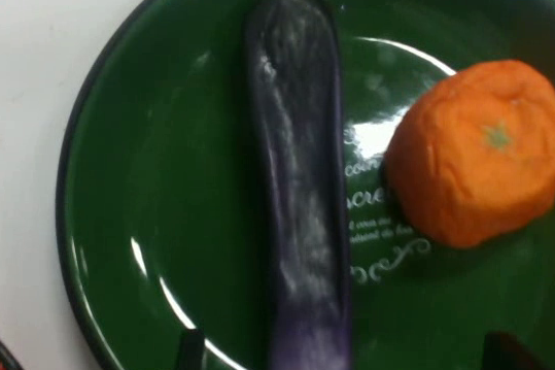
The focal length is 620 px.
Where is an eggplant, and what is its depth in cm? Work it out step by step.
Location: (292, 55)
Edge pixels: (271, 220), (347, 216)
Size in pixels = √((347 − 271)² + (220 − 216)²) = 76 px
Actual size ≈ 2.8 cm
Depth = focal length × actual size / size in pixels = 620 × 2.8 / 76 = 22.8 cm
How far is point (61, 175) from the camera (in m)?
0.246
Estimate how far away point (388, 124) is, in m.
0.262
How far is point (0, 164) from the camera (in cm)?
27.6
